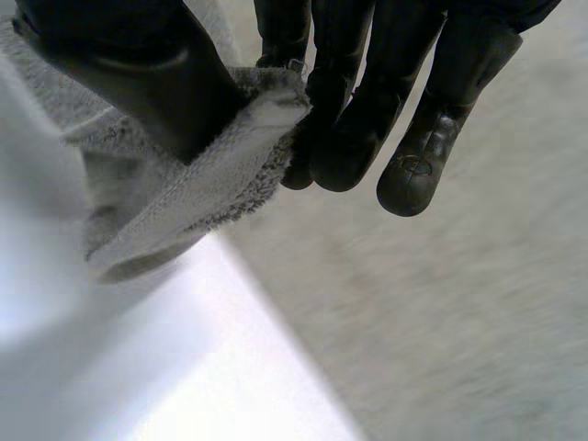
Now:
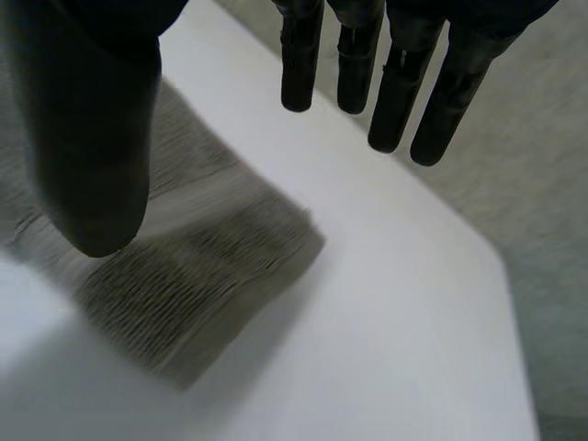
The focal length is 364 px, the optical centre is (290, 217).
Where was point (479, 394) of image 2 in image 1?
out of view
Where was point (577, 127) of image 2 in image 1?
[446, 349]
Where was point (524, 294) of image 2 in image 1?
out of view
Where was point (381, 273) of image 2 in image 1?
out of view
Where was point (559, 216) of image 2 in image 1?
[425, 427]
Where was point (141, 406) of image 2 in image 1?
out of view
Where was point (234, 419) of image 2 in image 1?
out of view
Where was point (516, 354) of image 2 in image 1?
out of view
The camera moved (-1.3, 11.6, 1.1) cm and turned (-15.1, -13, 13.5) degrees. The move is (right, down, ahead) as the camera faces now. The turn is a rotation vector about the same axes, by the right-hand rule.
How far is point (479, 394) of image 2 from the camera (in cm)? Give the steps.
Same point in image 1: out of view, so can't triangulate
Depth ≈ 31.8 cm
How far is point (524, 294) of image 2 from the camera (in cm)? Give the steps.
Same point in image 1: out of view, so can't triangulate
Depth ≈ 64.6 cm
